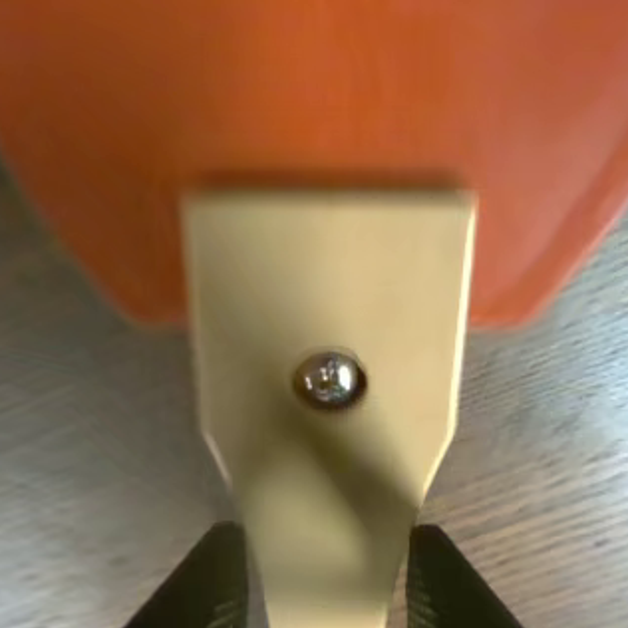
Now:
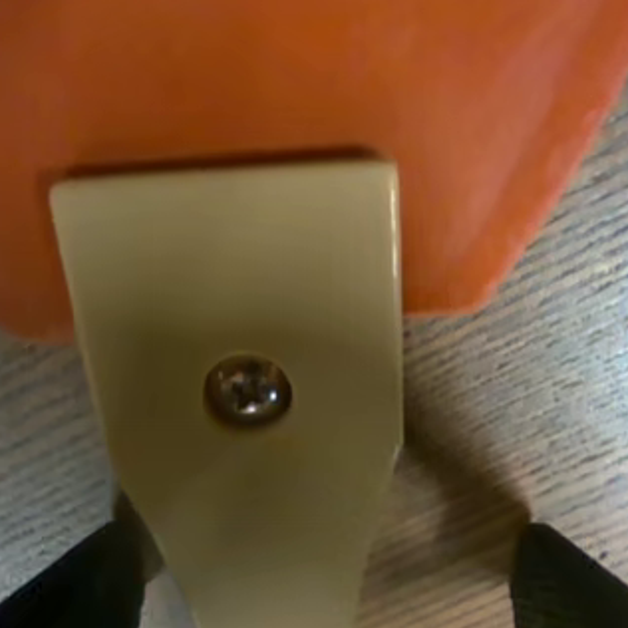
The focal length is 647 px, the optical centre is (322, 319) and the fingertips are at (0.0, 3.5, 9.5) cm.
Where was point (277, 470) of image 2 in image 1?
[346, 448]
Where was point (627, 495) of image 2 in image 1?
[627, 491]
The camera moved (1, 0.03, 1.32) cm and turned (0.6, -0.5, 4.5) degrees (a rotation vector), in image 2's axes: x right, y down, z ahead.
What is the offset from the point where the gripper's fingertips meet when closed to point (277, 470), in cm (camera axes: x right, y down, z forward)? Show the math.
Match in image 1: (346, 448)
Lens distortion: small
With the camera's turn undone = (346, 448) rotated by (-0.6, 0.5, -4.5) degrees = (362, 453)
Parallax in x = 362 - 277 = 85 px
Pixels from centre = 362 - 322 = 40 px
Depth = (focal length * move right - pixels from centre * move ahead) / parallax = (647 * 1 - 40 * 1.32) / 85 = (647 - 52.8) / 85 = 594.2 / 85 = 7.0 cm
Right of the camera = (x - centre x) * depth / focal length = (277 - 322) * 7.0 / 647 = -0.5 cm
Down from the camera = (y - centre y) * depth / focal length = (470 - 319) * 7.0 / 647 = 1.6 cm
Offset = (right, down, depth) - fingertips = (-0.5, 1.6, 7.0) - (0.0, 3.5, 9.5) = (-0.5, -1.9, -2.5) cm
Between the fingers? no
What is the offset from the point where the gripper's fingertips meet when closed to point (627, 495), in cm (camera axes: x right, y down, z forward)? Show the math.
Match in image 1: (627, 491)
Lens distortion: small
With the camera's turn undone = (627, 491) rotated by (-0.6, 0.5, -4.5) degrees = (648, 474)
Parallax in x = 648 - 627 = 21 px
Pixels from centre = 648 - 322 = 326 px
Depth = (focal length * move right - pixels from centre * move ahead) / parallax = (647 * 1 - 326 * 1.32) / 21 = (647 - 430.32) / 21 = 216.68 / 21 = 10.3 cm
Right of the camera = (x - centre x) * depth / focal length = (627 - 322) * 10.3 / 647 = 4.9 cm
Down from the camera = (y - centre y) * depth / focal length = (495 - 319) * 10.3 / 647 = 2.8 cm
Offset = (right, down, depth) - fingertips = (4.9, 2.8, 10.3) - (0.0, 3.5, 9.5) = (4.9, -0.7, 0.8) cm
Between the fingers? maybe
